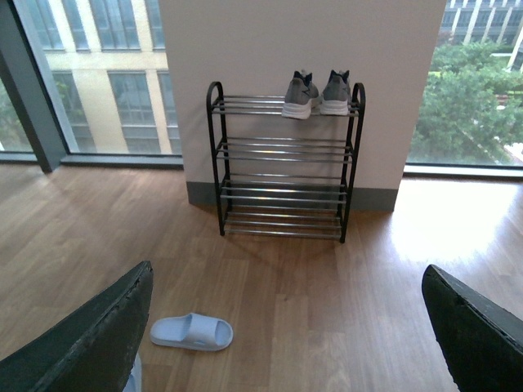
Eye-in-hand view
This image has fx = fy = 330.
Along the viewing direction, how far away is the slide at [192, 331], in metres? ~0.835 metres
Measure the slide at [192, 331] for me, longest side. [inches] ~8.7 inches
